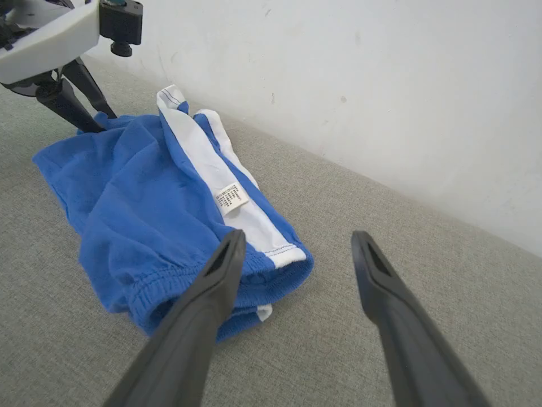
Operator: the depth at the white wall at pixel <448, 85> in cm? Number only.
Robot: 34.8
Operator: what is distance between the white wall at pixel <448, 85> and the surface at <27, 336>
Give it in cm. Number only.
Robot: 48.9
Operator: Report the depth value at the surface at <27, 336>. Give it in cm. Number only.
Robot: 18.6
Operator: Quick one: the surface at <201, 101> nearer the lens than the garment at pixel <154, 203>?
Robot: nope
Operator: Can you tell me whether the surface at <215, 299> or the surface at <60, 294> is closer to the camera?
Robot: surface at <215, 299>
